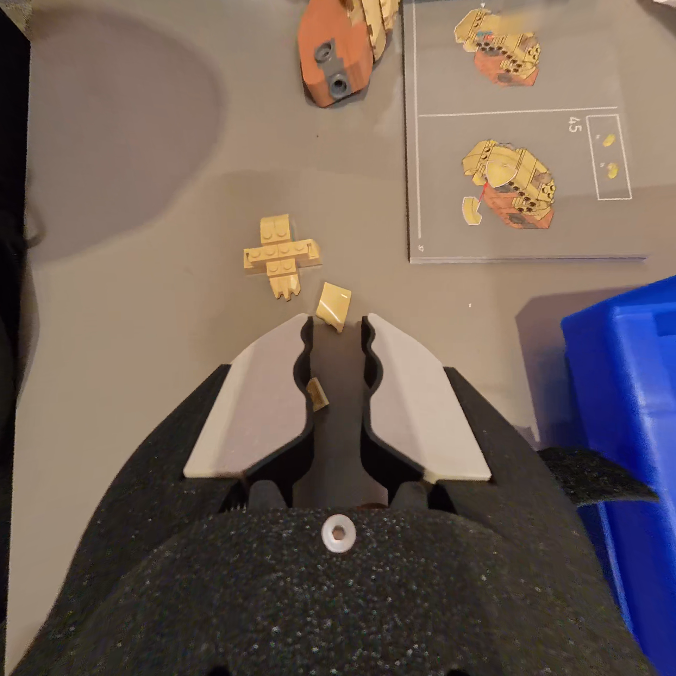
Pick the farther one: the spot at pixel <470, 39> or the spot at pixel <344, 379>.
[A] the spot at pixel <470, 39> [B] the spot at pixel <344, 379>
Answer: A
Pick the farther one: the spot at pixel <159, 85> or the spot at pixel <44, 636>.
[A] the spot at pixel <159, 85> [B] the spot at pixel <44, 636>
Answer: A
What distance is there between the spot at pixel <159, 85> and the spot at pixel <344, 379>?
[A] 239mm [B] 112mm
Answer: A
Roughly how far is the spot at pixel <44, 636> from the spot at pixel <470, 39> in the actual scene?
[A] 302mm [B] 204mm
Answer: A
